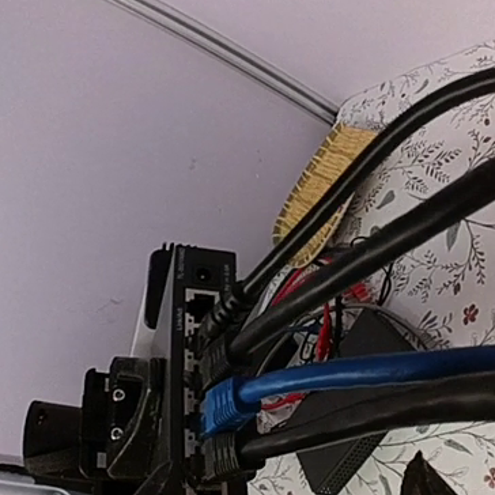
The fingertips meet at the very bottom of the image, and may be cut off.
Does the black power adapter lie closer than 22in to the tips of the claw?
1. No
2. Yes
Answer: 2.
